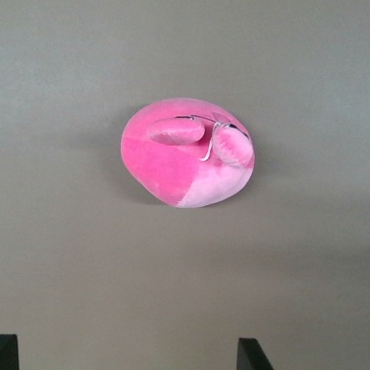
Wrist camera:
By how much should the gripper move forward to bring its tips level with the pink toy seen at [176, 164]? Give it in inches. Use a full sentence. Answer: The forward distance from the fingertips along the gripper's axis to the pink toy seen at [176, 164] is 11.3 in.
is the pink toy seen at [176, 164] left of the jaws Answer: No.
